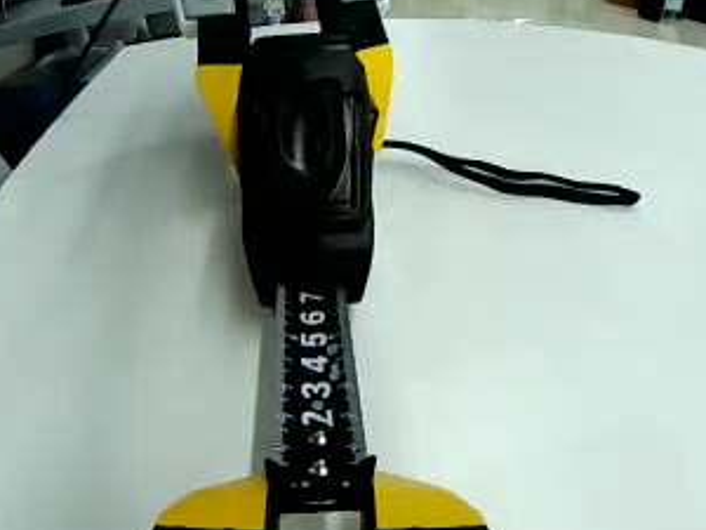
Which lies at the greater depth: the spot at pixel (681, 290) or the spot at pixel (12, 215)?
spot at pixel (12, 215)

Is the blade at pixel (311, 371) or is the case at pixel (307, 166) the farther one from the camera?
case

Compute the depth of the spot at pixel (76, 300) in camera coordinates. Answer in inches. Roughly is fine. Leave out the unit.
8

